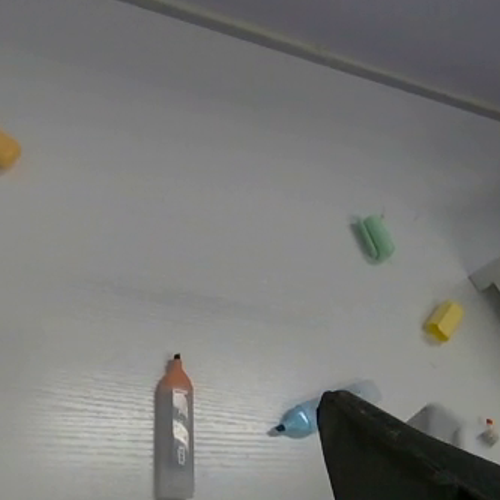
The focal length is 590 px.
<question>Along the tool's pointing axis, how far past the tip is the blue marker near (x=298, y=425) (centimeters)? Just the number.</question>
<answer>14.1</answer>
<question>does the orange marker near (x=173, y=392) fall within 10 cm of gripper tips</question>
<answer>Nope</answer>
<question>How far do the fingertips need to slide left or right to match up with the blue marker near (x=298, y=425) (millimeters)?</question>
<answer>right 104</answer>
